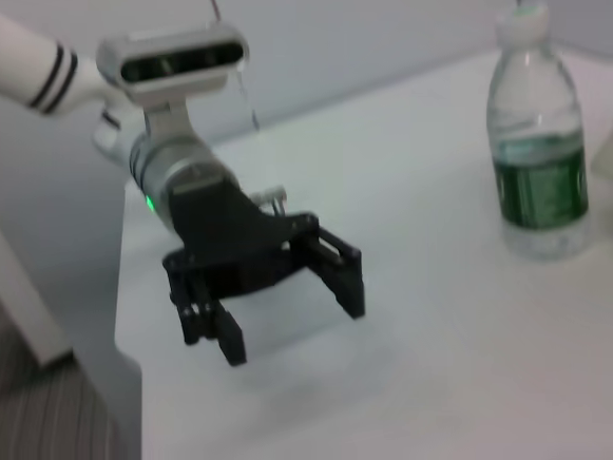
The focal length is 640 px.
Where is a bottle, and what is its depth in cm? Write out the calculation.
Position in the image: (534, 121)
Edges: (522, 6), (548, 259)
Size in pixels = √((548 − 522)² + (259 − 6)²) = 254 px
Actual size ≈ 17.8 cm
Depth = focal length × actual size ÷ size in pixels = 640 × 17.8 ÷ 254 = 44.9 cm
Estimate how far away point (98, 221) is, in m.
0.920
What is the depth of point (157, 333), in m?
0.525
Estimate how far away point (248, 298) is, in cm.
53.2
